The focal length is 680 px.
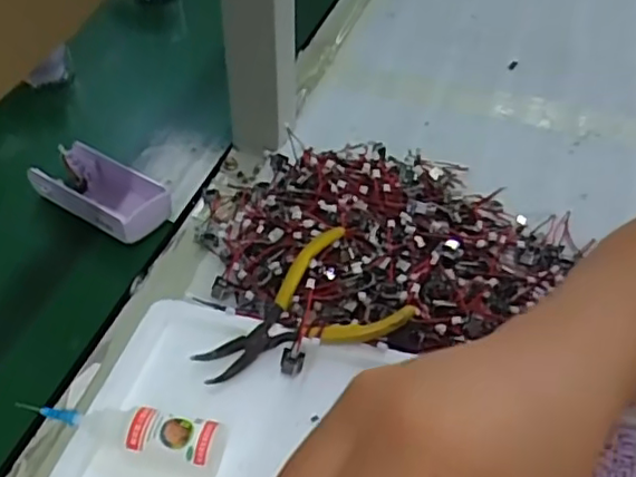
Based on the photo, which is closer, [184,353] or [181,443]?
[181,443]

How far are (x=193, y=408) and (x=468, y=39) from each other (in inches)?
30.90

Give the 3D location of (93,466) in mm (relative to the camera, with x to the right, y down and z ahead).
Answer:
(-105, 106, 315)

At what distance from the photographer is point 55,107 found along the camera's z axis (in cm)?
61.9

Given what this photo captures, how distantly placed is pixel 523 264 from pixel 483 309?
53mm

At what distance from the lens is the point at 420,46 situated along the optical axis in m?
0.955

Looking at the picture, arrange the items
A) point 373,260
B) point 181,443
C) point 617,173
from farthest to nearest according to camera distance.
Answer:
point 617,173 > point 373,260 > point 181,443

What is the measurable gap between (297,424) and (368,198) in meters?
0.146

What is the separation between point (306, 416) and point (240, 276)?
108 millimetres

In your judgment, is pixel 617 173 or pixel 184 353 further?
pixel 617 173

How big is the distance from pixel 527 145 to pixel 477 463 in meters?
0.392

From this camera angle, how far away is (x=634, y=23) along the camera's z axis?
103.6cm

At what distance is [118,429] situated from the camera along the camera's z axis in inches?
12.83

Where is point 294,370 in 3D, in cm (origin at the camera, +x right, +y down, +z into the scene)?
(-1.3, 7.1, 36.3)

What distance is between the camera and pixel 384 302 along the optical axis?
38.3 centimetres

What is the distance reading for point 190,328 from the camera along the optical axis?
381 millimetres

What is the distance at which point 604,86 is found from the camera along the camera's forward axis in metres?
1.146

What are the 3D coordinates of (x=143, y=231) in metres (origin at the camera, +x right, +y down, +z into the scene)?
(-0.119, -0.005, 0.464)

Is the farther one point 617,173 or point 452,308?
point 617,173

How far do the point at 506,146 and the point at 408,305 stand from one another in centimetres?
21.7

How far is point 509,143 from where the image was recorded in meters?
0.538

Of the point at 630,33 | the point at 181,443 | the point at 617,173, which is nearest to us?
the point at 181,443

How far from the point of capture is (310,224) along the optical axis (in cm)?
41.1
